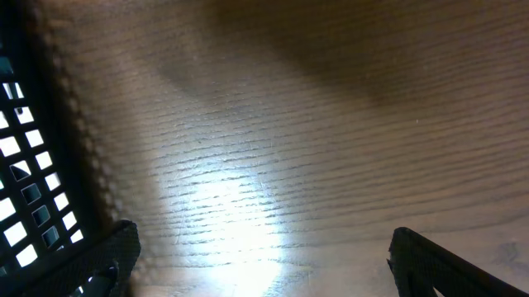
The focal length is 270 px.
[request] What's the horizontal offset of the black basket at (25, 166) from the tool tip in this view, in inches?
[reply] Left: 4.6 inches
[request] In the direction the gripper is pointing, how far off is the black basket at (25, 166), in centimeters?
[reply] 4.3 centimeters
